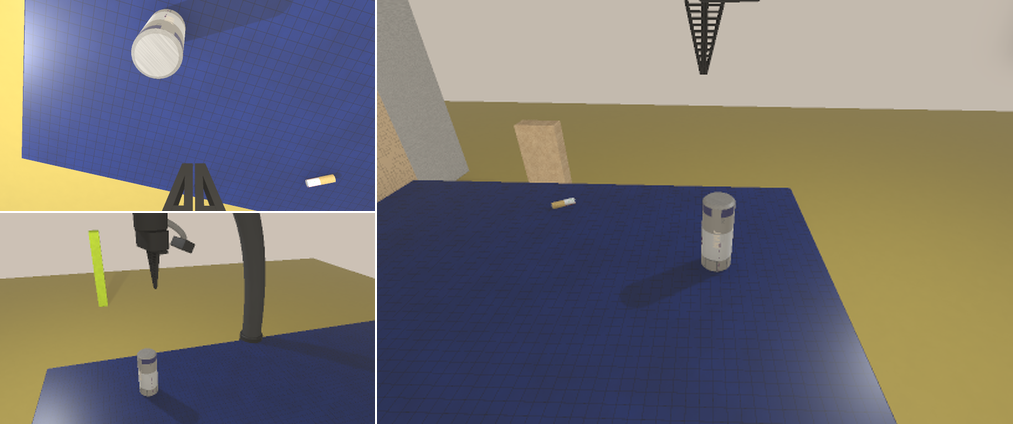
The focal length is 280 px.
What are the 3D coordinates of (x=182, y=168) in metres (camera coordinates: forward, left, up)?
(0.100, 0.002, -0.022)

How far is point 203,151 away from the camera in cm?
50.2

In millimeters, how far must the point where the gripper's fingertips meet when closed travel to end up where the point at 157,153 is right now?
410

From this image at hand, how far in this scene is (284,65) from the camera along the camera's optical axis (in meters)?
0.426

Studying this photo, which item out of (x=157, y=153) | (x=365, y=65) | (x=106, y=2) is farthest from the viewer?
(x=157, y=153)

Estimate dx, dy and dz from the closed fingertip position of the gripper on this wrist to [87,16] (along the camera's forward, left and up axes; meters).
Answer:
(0.293, 0.145, 0.149)

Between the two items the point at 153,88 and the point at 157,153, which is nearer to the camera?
the point at 153,88

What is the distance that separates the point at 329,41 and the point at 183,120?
25.3 cm

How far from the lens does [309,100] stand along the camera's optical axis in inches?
17.82

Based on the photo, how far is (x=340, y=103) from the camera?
454mm

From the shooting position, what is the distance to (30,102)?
18.14 inches

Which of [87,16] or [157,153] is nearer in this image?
[87,16]

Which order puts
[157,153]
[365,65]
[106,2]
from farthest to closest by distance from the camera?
1. [157,153]
2. [365,65]
3. [106,2]

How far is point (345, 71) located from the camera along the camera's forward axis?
1.407 feet

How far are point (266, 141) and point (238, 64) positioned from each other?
0.153m

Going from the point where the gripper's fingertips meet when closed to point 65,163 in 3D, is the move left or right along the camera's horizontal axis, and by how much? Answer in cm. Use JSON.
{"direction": "left", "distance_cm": 22.8}

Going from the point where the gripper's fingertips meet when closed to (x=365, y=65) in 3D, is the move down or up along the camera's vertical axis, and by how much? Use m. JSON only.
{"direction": "up", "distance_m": 0.084}

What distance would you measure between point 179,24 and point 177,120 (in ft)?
0.593

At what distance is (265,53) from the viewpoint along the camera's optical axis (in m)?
0.418

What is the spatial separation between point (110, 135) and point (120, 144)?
2.3 centimetres

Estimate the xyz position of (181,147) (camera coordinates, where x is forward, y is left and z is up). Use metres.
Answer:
(0.498, 0.011, -0.073)

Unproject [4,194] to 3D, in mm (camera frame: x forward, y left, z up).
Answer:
(1754, 1143, -556)

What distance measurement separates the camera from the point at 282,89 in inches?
17.49

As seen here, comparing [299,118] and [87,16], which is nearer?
[87,16]

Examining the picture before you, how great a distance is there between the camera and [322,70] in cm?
42.9

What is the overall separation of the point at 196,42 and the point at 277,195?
0.344m

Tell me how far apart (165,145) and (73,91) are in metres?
0.177
